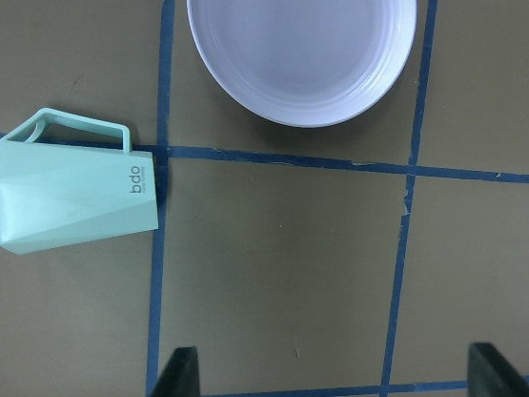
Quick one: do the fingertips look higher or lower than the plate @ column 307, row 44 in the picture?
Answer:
In the picture, the fingertips appear lower than the plate @ column 307, row 44.
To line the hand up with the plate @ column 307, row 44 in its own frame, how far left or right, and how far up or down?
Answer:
Shift 0.4 centimeters left and 16.7 centimeters up.
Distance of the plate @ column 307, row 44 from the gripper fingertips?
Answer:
I'd put it at 31.0 centimeters.
